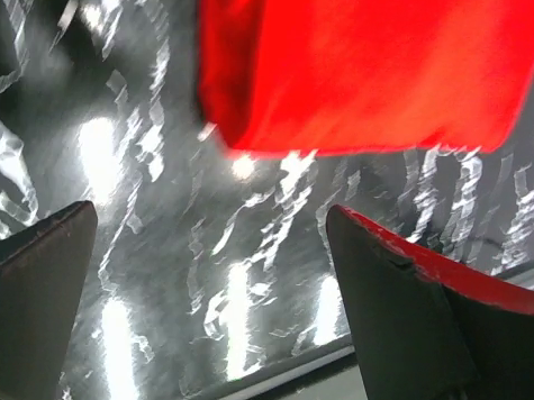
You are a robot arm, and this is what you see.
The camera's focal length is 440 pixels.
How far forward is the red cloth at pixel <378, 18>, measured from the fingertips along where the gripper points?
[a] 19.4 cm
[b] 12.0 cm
b
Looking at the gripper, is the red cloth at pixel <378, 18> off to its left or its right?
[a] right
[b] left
a
